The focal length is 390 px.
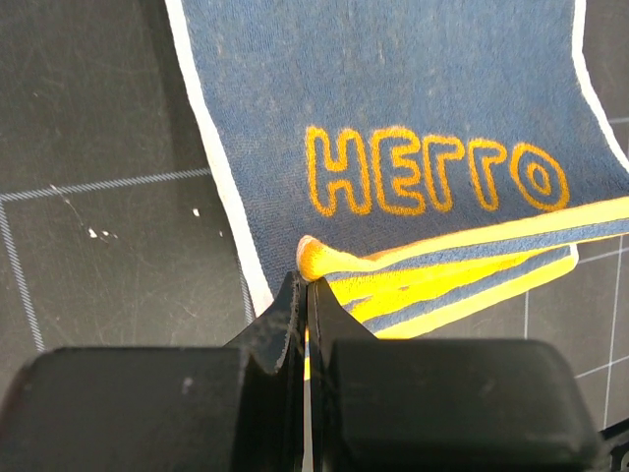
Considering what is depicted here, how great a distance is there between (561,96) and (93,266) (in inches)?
11.87

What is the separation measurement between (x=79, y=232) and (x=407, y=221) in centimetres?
16.9

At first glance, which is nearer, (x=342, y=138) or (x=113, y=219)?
(x=113, y=219)

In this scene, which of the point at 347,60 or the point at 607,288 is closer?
the point at 347,60

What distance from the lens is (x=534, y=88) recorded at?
0.250 metres

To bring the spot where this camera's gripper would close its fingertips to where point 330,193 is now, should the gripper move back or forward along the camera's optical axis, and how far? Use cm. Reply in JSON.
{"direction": "forward", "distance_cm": 5.8}

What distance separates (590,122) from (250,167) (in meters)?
0.225

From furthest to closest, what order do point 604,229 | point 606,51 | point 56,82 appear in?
point 606,51
point 604,229
point 56,82

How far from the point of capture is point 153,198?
0.195m

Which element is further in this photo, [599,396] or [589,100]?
[599,396]

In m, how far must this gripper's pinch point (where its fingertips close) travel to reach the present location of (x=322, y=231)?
0.057

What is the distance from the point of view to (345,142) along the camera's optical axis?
211 mm

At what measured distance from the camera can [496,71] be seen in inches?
9.48

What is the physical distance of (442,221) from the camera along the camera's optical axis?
0.722 feet

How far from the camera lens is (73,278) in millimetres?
189

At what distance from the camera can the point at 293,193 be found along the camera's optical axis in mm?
201

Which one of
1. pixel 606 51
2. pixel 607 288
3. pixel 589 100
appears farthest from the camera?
pixel 607 288

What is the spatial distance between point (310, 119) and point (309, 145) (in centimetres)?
1.4

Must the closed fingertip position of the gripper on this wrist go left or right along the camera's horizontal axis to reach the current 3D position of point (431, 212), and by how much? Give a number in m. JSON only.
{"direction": "right", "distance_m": 0.070}

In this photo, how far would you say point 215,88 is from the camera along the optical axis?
19.2cm

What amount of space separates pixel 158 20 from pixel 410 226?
0.163 metres

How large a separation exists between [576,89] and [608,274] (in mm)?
168

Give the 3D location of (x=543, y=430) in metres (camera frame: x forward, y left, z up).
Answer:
(0.030, -0.018, -0.015)

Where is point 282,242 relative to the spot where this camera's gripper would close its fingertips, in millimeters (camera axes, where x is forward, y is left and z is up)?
(45, 13, 16)

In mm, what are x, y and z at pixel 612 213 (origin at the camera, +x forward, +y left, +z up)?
(206, -160, 13)

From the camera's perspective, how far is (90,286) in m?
0.192

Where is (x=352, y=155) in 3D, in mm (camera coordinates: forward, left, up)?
(212, -20, 45)
